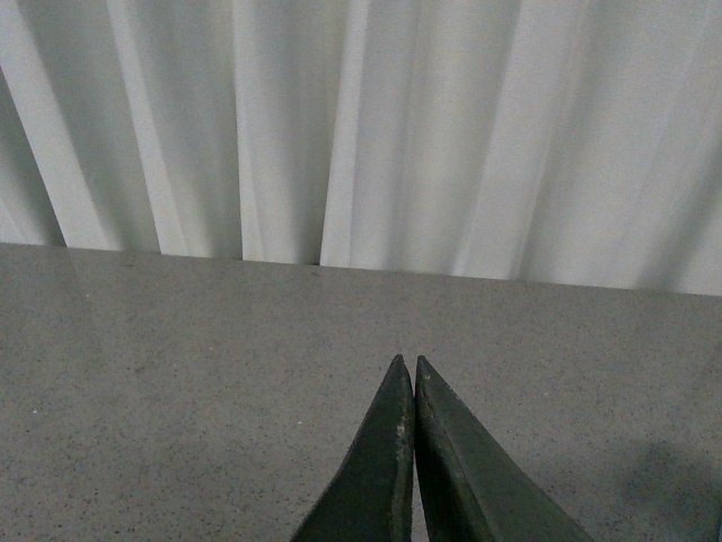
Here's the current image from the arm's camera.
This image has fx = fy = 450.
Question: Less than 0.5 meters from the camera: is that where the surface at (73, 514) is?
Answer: yes

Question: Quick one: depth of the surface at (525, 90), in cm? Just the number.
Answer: 51.8

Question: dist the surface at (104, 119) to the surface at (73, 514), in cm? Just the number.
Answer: 50.2

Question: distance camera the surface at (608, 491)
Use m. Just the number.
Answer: 0.379

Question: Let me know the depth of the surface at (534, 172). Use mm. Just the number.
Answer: 576

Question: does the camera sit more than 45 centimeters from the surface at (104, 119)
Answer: yes

